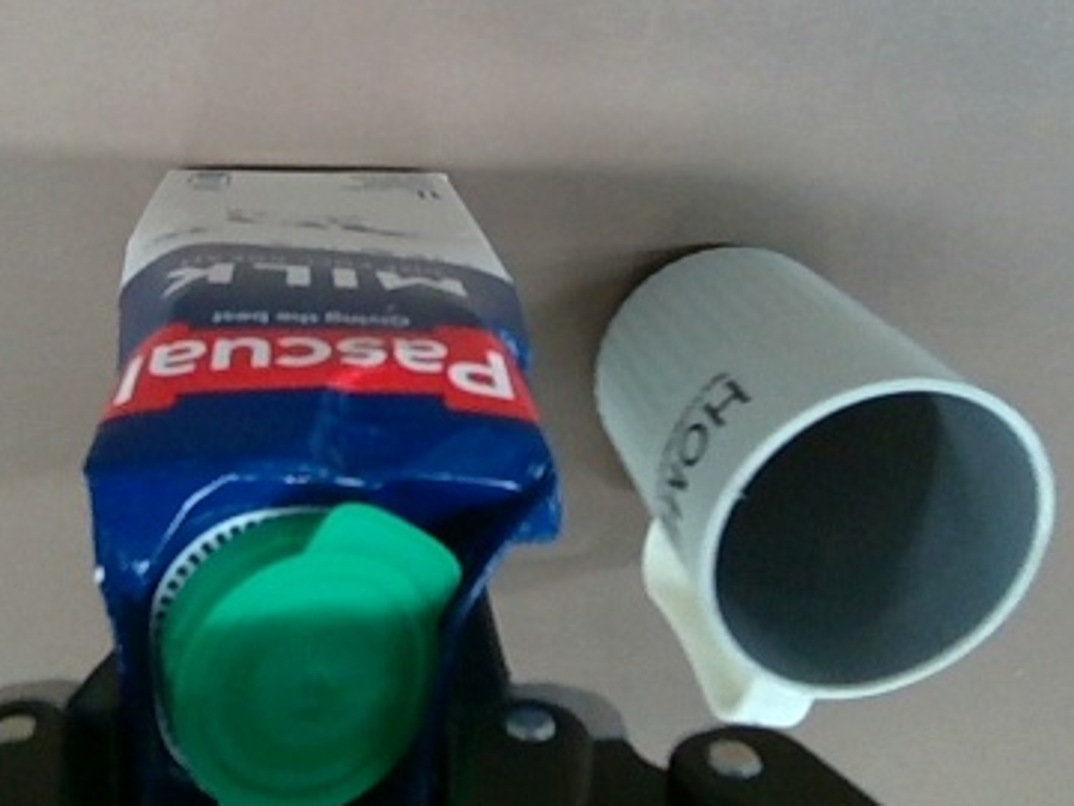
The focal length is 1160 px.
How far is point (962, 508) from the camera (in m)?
0.272
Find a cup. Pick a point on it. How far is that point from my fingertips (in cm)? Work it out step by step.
Where the fingertips would meet: at (321, 680), depth: about 16.4 cm
Cup: at (926, 535), depth: about 28.0 cm
Forward = object depth - fingertip depth = 28.0 - 16.4 = 11.6 cm
Right of the fingertips: about 14.0 cm
Down from the fingertips: about 0.9 cm
Distance = sqrt(forward^2 + right^2 + down^2) = sqrt(11.6^2 + 14.0^2 + 0.9^2) = 18.2 cm
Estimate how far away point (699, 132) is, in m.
0.313
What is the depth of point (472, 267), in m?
0.198
